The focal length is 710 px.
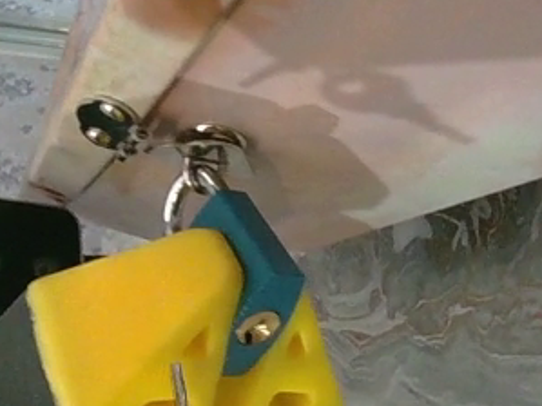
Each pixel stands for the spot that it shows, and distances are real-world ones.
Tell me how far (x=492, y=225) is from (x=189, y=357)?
0.406 ft

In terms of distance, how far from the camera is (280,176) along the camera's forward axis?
0.155 m

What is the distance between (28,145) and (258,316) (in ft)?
2.442

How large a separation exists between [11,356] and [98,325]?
2.6cm

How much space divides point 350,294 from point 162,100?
16.9 centimetres

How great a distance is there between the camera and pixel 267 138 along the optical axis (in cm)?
13.8

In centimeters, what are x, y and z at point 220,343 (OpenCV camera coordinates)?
(-0.9, 2.4, 11.9)

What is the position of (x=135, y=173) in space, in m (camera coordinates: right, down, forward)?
(-0.033, -0.007, 0.167)

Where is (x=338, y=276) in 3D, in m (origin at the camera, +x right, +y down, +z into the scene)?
(0.026, 0.029, 0.290)

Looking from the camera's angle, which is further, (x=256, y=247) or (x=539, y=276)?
(x=539, y=276)

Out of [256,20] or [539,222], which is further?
[539,222]

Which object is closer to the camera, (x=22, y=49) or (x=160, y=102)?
(x=160, y=102)

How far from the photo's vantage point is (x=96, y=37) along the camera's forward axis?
11.3 centimetres

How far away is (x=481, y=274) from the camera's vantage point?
0.215m

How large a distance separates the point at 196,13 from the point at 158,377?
5.8 centimetres

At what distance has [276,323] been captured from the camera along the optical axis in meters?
0.123

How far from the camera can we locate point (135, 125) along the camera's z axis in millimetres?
139

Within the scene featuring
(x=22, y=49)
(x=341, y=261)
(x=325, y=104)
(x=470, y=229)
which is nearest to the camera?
(x=325, y=104)

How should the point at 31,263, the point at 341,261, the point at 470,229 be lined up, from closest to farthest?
the point at 31,263
the point at 470,229
the point at 341,261

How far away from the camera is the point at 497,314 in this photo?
0.209 m

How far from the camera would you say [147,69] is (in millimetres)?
118

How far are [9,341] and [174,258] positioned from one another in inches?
1.58

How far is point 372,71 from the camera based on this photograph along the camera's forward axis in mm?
107
